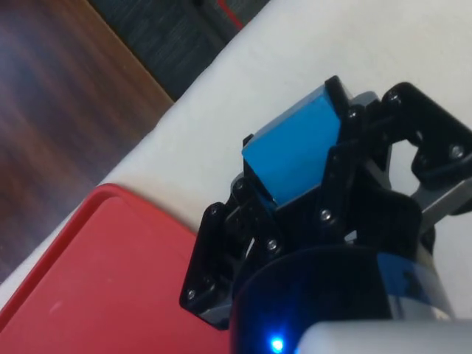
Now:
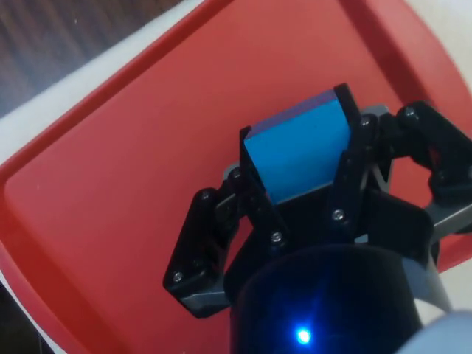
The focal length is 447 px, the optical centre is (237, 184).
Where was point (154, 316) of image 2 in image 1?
out of view
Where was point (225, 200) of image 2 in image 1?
moved
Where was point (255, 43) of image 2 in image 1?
[94, 251]
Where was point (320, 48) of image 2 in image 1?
[138, 248]
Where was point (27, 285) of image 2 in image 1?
out of view
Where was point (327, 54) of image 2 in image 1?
[144, 252]
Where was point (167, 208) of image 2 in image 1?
out of view
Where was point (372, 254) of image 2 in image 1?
on the gripper
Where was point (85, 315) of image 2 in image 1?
out of view
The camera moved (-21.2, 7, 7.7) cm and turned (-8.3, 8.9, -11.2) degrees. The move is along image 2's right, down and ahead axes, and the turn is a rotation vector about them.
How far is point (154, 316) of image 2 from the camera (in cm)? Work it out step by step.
Match in image 1: out of view, so can't triangulate
Depth ≈ 41.1 cm
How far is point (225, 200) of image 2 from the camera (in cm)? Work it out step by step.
Match in image 1: it moved, so can't triangulate
Depth ≈ 19.4 cm
